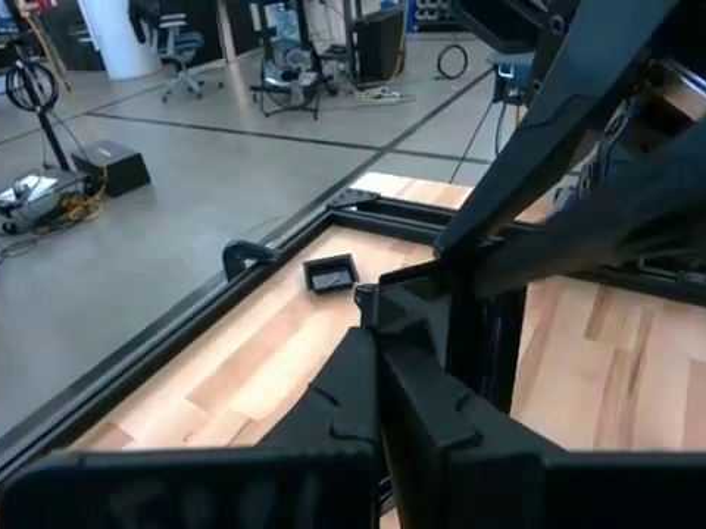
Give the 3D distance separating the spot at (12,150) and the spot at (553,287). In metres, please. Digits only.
4.24
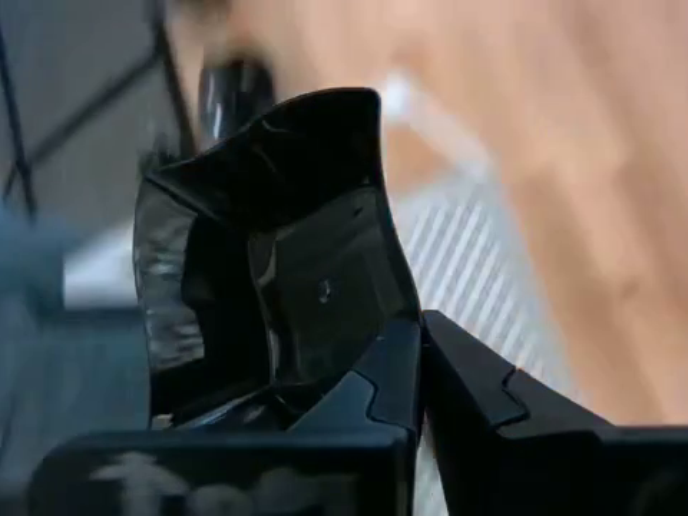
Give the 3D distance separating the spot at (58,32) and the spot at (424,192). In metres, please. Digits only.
2.38
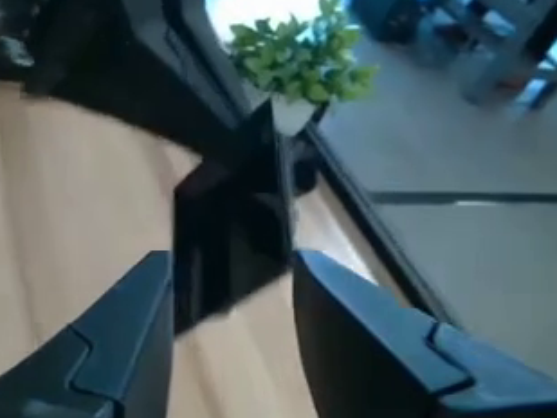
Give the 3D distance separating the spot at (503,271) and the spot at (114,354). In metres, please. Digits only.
2.46
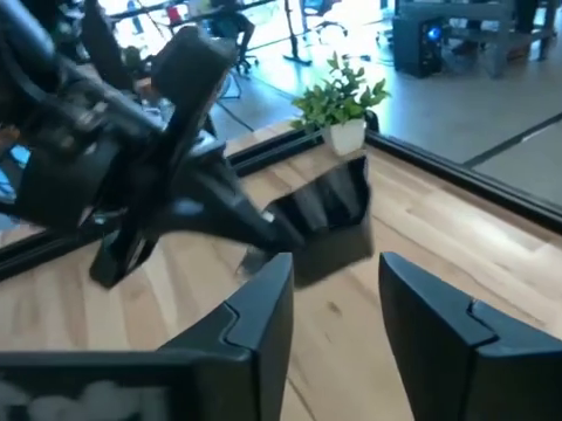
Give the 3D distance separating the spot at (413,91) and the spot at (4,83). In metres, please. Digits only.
3.41
